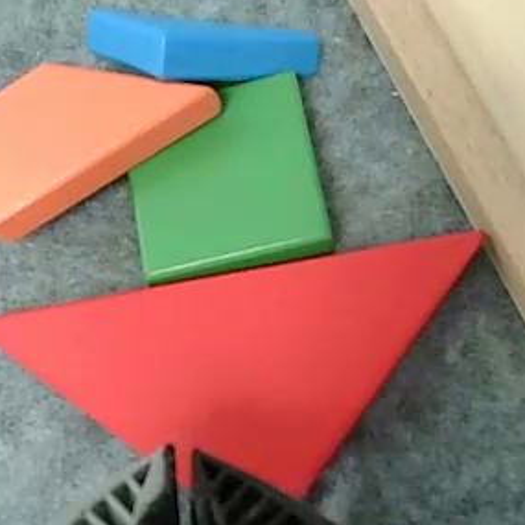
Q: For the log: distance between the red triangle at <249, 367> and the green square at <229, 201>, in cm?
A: 3.4
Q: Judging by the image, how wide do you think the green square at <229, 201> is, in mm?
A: 36
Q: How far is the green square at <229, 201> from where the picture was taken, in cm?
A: 16.0
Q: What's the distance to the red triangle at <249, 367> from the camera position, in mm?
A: 148
